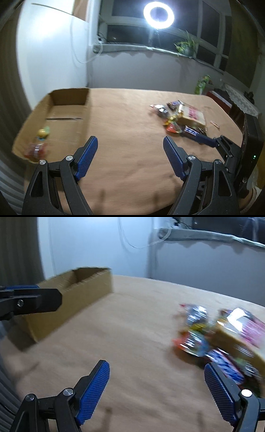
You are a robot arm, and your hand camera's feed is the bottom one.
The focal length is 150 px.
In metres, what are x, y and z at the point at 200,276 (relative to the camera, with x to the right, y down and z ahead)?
(0.374, -0.272, 0.719)

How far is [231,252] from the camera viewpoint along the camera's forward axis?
21.83 inches

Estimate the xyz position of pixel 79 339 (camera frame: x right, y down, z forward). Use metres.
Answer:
(-0.090, 0.025, 0.232)

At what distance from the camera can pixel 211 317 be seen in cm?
25.6

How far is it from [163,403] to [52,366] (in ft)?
0.523

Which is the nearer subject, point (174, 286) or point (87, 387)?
point (87, 387)

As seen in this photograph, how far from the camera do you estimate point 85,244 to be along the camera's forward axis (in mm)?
445

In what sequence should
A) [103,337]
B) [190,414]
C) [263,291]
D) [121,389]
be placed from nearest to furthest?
1. [190,414]
2. [121,389]
3. [103,337]
4. [263,291]

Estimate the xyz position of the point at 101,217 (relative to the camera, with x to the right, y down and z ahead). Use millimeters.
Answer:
(-137, -408, 443)

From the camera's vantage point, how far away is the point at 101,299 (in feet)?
1.167

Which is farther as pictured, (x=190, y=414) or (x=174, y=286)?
(x=174, y=286)

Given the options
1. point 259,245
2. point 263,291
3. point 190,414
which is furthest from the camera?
point 263,291

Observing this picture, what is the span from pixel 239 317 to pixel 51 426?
291 millimetres

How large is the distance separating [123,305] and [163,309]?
0.090m

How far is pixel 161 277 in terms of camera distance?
2.861ft

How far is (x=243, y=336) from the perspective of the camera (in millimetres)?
150

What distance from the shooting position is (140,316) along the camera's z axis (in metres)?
0.276

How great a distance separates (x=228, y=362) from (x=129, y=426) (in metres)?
0.130

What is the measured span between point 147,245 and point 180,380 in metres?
0.800

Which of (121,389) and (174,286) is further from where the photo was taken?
(174,286)

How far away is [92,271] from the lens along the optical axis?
1.340 feet

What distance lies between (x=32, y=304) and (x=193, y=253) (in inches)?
31.69

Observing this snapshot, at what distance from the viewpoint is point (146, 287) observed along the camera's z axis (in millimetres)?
396
